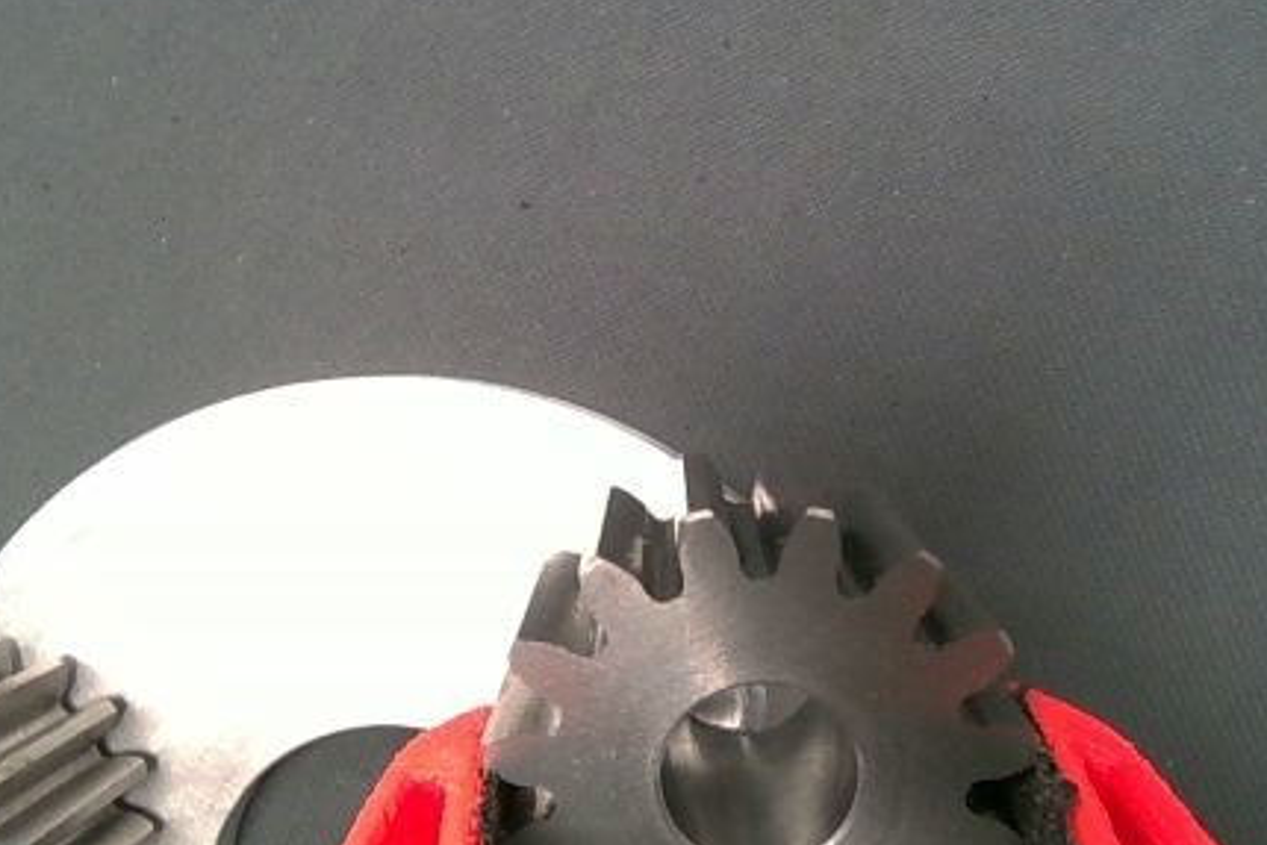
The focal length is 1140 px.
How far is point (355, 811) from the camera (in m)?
0.151
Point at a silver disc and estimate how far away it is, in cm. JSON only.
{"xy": [293, 569], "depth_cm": 14.2}
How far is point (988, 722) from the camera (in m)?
0.085
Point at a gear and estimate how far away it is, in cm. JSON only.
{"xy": [749, 746], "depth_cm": 9.7}
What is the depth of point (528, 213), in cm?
14.3
